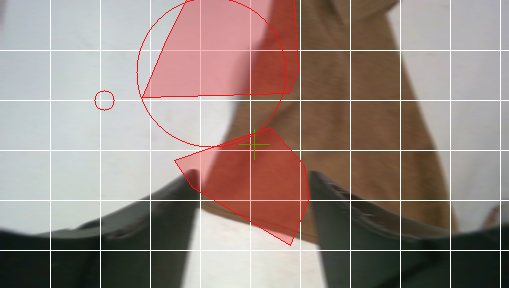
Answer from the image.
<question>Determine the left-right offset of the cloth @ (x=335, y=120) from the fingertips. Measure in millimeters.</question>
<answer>right 111 millimetres</answer>
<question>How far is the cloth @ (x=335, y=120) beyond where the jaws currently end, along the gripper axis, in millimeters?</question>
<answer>167 millimetres</answer>
